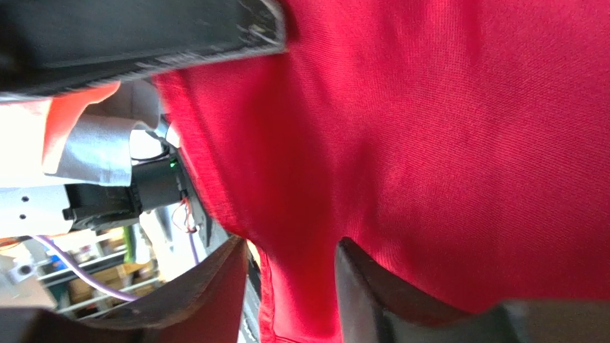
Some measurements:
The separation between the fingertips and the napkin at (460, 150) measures 7.4 cm.
